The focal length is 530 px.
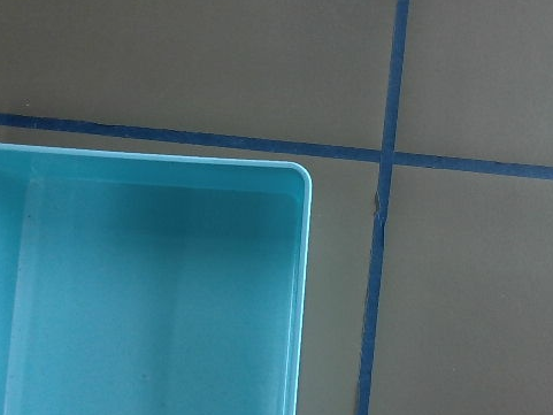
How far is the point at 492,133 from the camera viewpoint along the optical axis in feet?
1.405

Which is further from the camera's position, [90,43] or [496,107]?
[90,43]

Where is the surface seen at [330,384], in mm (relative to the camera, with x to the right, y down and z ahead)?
(43, 142, 425)

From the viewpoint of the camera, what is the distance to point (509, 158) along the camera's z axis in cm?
42.6

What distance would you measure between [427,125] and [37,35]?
0.339 metres

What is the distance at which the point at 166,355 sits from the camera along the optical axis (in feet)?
1.418

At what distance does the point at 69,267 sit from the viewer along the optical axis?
443 mm

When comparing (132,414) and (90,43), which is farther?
(90,43)

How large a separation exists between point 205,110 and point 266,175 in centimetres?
11.4

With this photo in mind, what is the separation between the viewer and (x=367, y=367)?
16.66 inches

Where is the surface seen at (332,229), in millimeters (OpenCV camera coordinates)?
(46, 18, 434)

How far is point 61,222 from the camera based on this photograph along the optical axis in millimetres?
446

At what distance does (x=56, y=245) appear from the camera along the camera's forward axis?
44.5 cm

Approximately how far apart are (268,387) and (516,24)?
1.186 ft

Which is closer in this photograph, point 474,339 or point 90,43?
point 474,339

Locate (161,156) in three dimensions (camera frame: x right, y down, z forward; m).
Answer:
(-0.074, -0.033, 0.347)

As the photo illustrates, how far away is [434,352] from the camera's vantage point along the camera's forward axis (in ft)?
1.377

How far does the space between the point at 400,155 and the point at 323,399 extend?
207 mm

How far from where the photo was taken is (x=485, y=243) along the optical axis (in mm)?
422

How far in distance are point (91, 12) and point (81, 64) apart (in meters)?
0.047

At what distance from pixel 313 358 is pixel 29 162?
260mm
